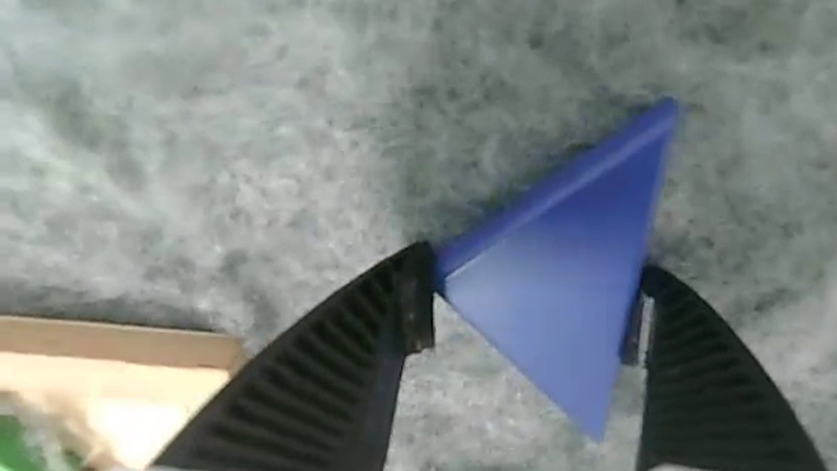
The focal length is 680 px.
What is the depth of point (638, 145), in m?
0.098
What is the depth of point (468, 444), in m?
0.137
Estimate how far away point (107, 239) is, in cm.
11.5
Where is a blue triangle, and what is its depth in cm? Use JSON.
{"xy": [572, 255], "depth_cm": 10.6}
